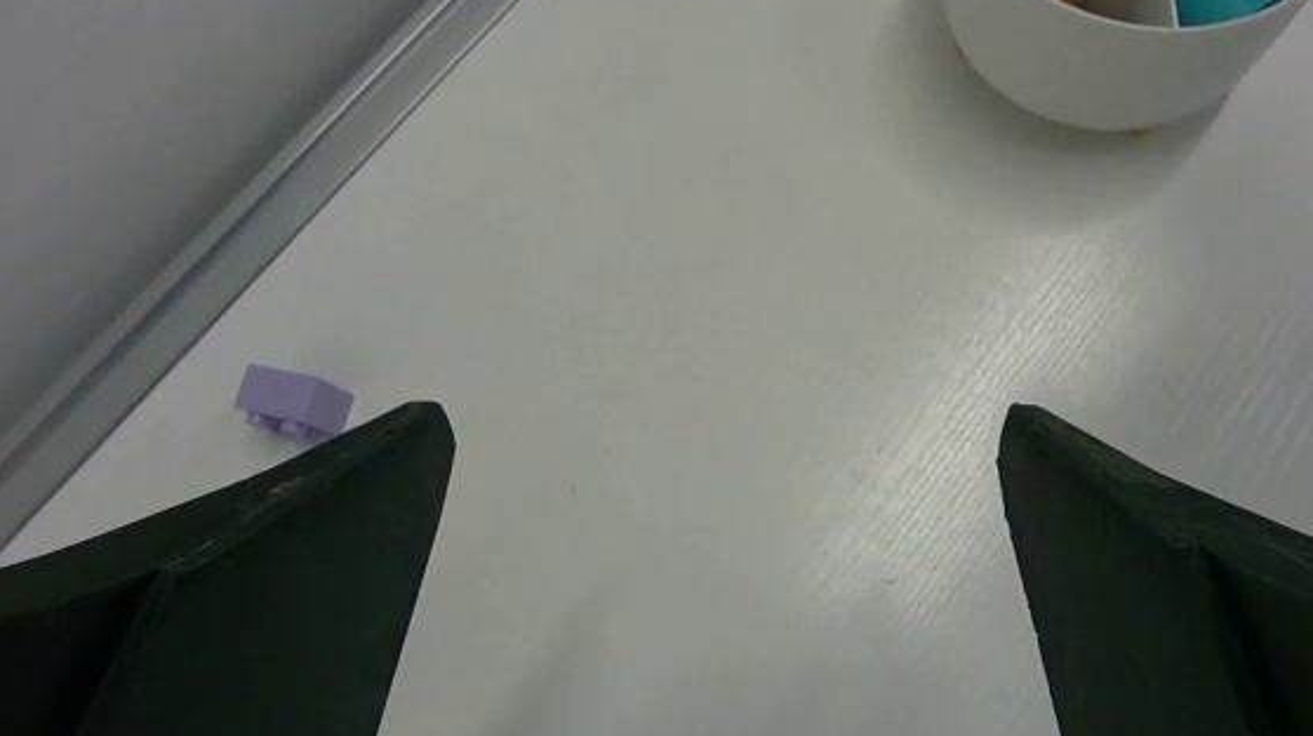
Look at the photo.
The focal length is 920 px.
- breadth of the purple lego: 25 millimetres
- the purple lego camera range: 364 millimetres
